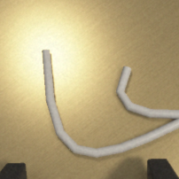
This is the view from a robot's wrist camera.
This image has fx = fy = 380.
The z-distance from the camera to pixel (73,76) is 21.3 centimeters.
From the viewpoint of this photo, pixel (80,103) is 20.7 centimeters away.
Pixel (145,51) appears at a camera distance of 21.4 centimeters.
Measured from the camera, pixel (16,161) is 20.0 centimeters away.
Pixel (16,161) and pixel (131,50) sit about 8.8 centimeters from each other.
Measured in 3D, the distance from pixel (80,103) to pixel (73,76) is 1.6 centimeters.
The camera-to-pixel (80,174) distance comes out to 19.6 centimeters.
